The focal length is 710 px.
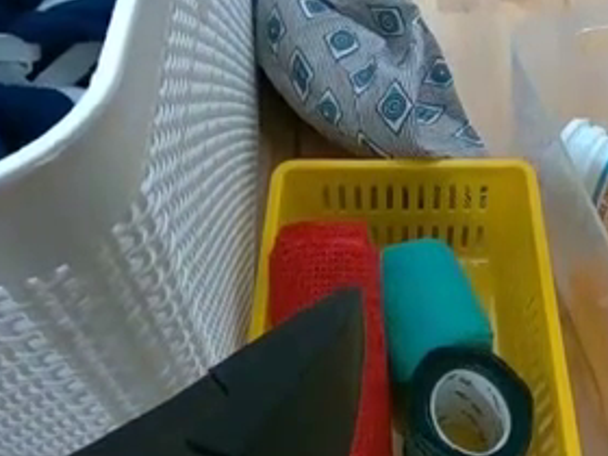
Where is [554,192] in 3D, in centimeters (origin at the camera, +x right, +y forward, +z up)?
(11.8, 31.8, 1.7)

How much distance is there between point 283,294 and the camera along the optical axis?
26.7cm

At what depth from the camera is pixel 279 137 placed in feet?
1.30

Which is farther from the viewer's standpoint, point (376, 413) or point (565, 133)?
point (565, 133)

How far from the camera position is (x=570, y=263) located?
12.41 inches

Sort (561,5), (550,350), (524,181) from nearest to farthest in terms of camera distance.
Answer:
(550,350) → (524,181) → (561,5)

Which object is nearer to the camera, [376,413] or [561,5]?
[376,413]

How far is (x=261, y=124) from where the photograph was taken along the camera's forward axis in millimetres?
403

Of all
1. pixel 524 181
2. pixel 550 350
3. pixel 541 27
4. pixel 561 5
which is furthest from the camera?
pixel 561 5

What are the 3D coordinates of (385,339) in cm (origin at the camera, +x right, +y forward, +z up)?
(3.2, 27.2, -4.3)

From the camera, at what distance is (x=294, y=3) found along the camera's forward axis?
1.112ft

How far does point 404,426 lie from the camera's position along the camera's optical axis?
0.829 ft

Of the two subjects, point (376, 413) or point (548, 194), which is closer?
point (376, 413)

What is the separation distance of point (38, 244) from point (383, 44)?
0.839 feet

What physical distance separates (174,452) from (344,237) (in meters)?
0.22

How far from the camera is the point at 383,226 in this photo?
329mm

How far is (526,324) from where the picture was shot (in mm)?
277

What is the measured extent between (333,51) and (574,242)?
0.14m

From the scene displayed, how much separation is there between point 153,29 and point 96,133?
32 millimetres

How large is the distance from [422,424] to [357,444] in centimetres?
2.3

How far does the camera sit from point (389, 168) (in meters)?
0.31

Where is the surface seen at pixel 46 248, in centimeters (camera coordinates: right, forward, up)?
(-3.4, 10.5, -0.3)

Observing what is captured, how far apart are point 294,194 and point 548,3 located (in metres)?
0.27
